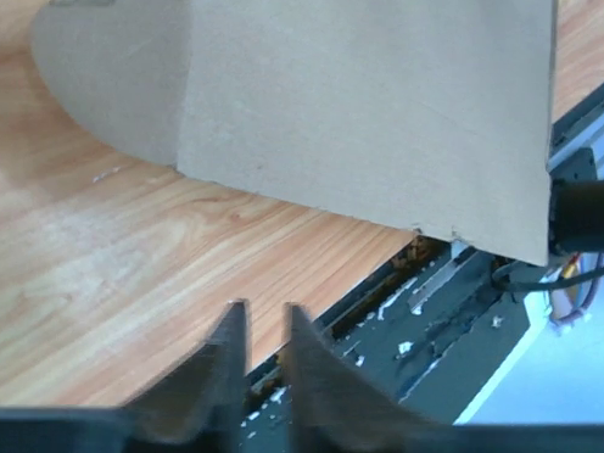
Q: point [448, 213] vs point [66, 65], which is further away
A) point [448, 213]
B) point [66, 65]
A: A) point [448, 213]
Q: What is the depth value of point [591, 79]?
A) 1.145 m
B) 0.273 m
C) 0.559 m
A: C) 0.559 m
Q: Compare point [335, 231] with point [551, 326]: which one is closer to the camera?
A) point [335, 231]
B) point [551, 326]
A: A) point [335, 231]
Q: distance camera point [586, 241]
A) 0.442 m
B) 0.276 m
A: A) 0.442 m
Q: How far is point [565, 62] from me, looking through this camera?
A) 0.993 m
B) 0.517 m
C) 1.906 m
A: B) 0.517 m
